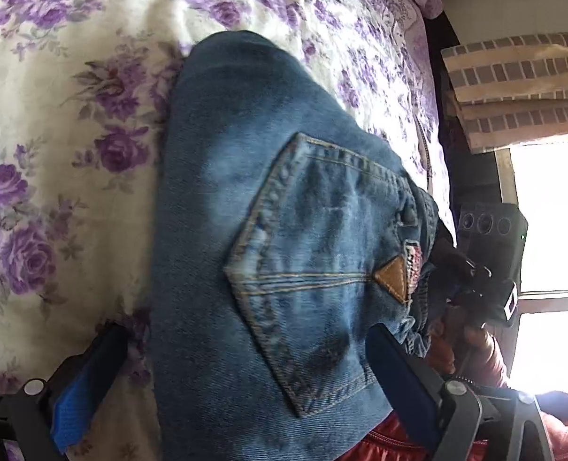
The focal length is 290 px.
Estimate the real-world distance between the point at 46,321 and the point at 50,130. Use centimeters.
I get 6.4 cm.

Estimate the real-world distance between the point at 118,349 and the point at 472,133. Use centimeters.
I get 88.1 cm.

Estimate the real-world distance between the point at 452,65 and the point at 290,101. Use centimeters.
I get 76.1 cm.

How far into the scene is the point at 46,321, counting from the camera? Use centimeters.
6.3 cm from the camera.

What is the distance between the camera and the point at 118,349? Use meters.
0.076 m, roughly.

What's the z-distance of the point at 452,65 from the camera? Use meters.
Looks like 0.569 m.

